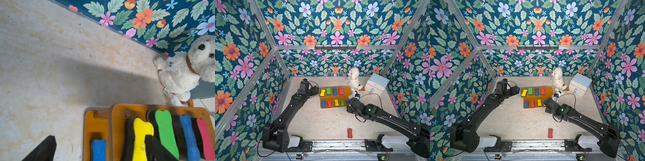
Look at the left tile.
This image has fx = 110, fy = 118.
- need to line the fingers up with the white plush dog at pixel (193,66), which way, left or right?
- Should be right.
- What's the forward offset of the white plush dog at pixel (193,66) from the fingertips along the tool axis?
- The white plush dog at pixel (193,66): 27.8 cm.
